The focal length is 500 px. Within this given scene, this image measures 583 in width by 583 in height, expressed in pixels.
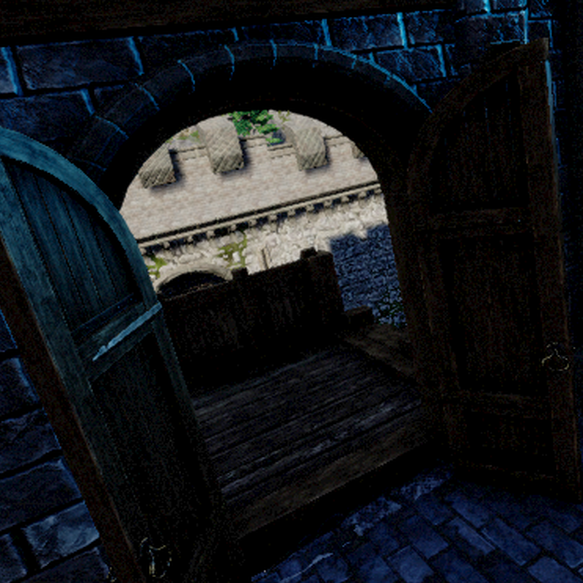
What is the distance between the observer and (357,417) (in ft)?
15.1

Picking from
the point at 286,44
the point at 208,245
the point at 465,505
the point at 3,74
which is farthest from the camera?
the point at 208,245

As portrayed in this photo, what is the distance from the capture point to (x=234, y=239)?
24.1m

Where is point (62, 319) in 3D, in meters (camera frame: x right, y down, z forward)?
(-0.76, 0.10, 1.84)

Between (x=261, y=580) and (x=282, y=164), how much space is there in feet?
73.2

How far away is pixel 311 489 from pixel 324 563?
2.04ft

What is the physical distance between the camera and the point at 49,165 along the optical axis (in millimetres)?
1950

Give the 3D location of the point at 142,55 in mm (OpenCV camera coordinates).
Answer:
(-633, -1038, 2363)

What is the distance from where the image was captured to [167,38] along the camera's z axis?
2.38 meters

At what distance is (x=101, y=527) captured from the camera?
6.34ft

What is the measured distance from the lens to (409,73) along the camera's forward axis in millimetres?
2814

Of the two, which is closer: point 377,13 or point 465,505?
point 377,13

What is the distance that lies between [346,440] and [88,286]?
2831 millimetres

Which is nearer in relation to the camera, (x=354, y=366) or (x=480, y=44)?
(x=480, y=44)

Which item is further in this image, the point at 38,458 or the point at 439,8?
the point at 439,8

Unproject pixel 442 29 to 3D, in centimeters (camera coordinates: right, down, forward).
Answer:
(89, -152, 284)

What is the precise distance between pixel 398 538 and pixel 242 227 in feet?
71.9

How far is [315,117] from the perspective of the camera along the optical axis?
3.04 m

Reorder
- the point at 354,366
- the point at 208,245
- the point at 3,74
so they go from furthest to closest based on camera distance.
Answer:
the point at 208,245 > the point at 354,366 > the point at 3,74

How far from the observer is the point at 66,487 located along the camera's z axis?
7.81 ft

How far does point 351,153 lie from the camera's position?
2511 cm

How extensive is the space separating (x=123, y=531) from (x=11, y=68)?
1860 millimetres

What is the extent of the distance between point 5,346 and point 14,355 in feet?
0.17
